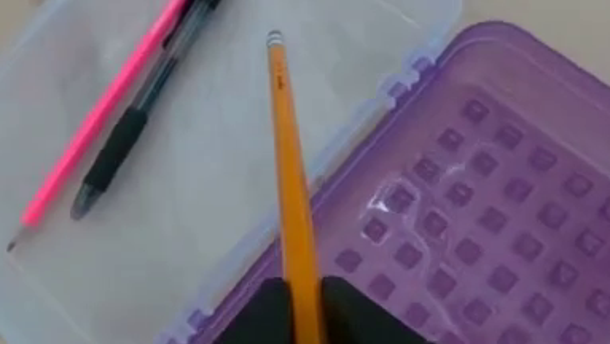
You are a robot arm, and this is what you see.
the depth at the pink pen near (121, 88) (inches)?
Approx. 9.0 in.

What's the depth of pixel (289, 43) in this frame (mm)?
Approx. 241 mm.

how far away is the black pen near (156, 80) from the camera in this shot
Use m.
Approx. 0.229 m.

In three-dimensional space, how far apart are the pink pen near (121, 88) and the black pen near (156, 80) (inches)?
Approx. 0.7 in.

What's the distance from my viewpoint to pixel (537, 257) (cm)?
Approx. 20.9 cm.

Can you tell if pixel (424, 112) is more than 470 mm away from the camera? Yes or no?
No.

